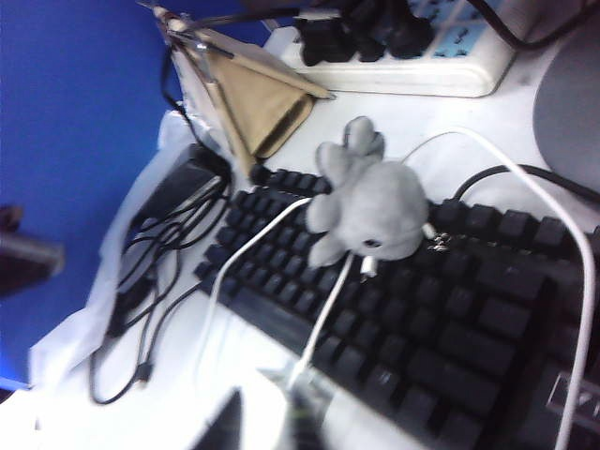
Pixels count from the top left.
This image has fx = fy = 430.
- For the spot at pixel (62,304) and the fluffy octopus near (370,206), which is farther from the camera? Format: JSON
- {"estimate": "spot at pixel (62,304)"}
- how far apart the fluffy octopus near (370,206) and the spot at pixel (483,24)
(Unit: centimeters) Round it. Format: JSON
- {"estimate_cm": 21}
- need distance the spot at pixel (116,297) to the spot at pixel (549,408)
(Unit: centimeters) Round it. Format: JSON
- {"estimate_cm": 46}
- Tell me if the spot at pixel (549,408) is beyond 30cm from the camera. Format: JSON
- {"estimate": false}
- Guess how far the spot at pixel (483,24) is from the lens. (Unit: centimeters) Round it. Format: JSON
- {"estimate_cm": 33}
